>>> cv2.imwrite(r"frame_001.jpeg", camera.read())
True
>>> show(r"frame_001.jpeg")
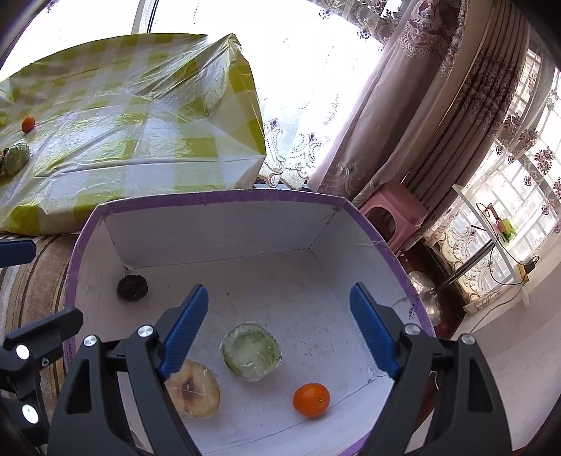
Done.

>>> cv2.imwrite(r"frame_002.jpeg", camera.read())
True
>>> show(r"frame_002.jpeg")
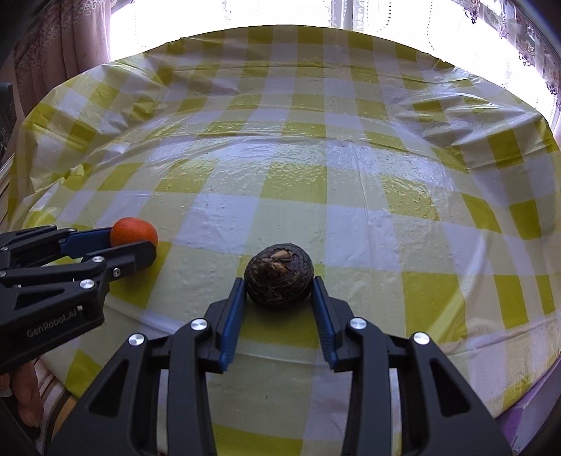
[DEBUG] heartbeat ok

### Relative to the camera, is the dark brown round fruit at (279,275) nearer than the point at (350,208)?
Yes

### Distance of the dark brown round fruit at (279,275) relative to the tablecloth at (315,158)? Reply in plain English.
Roughly 151 millimeters.

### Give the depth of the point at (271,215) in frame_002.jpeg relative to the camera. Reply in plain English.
About 167 millimeters from the camera.

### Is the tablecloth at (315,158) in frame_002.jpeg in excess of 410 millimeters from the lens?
No

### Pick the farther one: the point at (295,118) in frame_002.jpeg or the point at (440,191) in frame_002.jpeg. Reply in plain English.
Probably the point at (295,118) in frame_002.jpeg.

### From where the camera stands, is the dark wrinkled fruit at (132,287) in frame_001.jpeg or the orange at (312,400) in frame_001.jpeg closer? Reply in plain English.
The orange is closer to the camera.

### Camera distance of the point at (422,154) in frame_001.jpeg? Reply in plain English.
1083 millimeters from the camera.

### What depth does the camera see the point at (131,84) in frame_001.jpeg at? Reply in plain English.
It's about 344 millimeters away.

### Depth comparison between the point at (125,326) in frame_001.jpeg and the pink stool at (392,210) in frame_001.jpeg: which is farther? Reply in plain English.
The pink stool at (392,210) in frame_001.jpeg, by depth.

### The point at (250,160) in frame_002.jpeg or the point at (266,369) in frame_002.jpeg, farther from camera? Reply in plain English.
I think the point at (250,160) in frame_002.jpeg.

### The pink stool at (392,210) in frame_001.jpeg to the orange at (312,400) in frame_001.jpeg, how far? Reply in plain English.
Estimated: 945 millimeters.

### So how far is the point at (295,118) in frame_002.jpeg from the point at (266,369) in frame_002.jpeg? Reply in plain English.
roughly 307 millimeters

